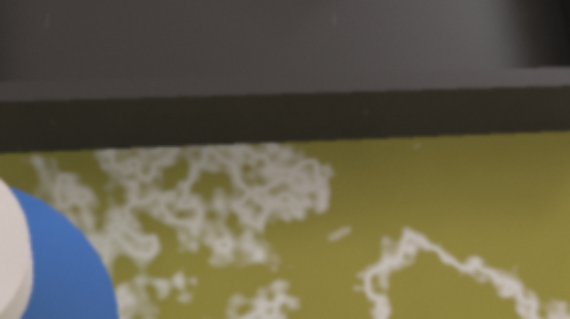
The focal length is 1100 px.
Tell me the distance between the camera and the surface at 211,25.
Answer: 34.7 centimetres.
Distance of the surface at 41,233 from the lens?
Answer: 19.1 centimetres.
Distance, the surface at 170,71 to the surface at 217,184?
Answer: 3.8 centimetres.
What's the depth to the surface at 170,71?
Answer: 33.8 centimetres.
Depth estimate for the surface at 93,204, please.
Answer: 31.9 centimetres.
